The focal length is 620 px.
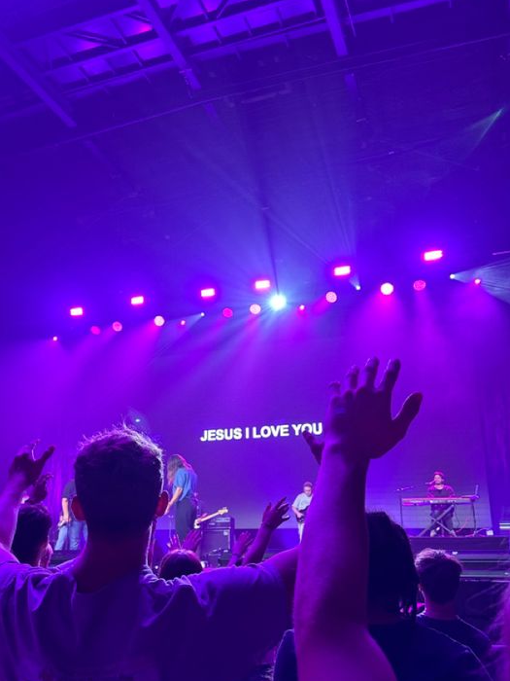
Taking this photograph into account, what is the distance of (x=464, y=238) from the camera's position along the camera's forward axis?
11.4 meters

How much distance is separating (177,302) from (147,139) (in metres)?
5.01

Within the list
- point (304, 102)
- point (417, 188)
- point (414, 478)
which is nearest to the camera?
point (304, 102)

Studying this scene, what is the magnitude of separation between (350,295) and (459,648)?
39.3ft

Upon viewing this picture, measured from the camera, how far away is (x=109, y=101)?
869 cm

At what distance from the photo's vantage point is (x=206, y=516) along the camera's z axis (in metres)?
12.5

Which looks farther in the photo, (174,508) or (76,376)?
(76,376)

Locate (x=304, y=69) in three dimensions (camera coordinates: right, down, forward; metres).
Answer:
(0.61, -3.36, 7.90)

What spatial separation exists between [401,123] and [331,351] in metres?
5.52

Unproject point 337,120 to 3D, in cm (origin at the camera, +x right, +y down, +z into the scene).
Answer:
(117, -313, 907)

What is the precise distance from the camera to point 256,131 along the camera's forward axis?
9272 mm

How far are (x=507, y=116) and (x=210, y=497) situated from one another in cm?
910

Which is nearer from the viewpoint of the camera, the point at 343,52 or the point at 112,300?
the point at 343,52

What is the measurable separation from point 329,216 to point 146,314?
514cm

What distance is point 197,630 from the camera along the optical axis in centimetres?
129

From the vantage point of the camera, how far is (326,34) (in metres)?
7.83

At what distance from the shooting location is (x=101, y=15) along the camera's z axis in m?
7.07

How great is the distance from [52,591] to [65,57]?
7.91 metres

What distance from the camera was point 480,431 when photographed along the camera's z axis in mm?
12227

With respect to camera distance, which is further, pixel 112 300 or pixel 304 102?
pixel 112 300

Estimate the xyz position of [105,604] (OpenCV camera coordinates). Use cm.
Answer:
(-33, 58, 134)

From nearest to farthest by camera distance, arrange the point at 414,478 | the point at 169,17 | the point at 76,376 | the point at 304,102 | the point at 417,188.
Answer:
the point at 169,17, the point at 304,102, the point at 417,188, the point at 414,478, the point at 76,376

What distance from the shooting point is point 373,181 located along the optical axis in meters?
10.3
